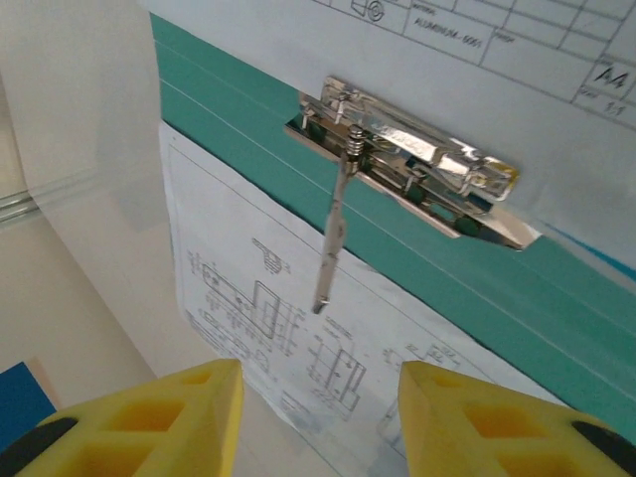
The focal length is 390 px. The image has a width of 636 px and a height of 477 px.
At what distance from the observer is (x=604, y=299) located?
0.358ft

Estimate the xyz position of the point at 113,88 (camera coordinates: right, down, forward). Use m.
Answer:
(-0.136, -0.100, 0.259)

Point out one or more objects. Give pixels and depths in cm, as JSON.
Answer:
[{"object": "folder", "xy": [299, 149], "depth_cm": 16.5}]

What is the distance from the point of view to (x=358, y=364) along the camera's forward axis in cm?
20.9

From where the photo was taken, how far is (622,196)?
0.09 meters

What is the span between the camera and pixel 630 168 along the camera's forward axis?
0.298 ft

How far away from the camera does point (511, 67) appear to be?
0.321 feet

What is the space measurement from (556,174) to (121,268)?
1.533ft

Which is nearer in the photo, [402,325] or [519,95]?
[519,95]

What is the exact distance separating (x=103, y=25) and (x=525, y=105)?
0.24 m

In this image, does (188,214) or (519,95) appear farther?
(188,214)

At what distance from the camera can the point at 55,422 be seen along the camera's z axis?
0.06 m

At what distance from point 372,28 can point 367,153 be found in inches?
1.58

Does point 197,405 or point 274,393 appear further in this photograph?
point 274,393

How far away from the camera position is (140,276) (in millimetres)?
420

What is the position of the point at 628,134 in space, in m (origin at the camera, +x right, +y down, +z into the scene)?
(0.071, -0.024, 0.088)

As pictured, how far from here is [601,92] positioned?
0.289 ft

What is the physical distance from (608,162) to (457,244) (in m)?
0.05
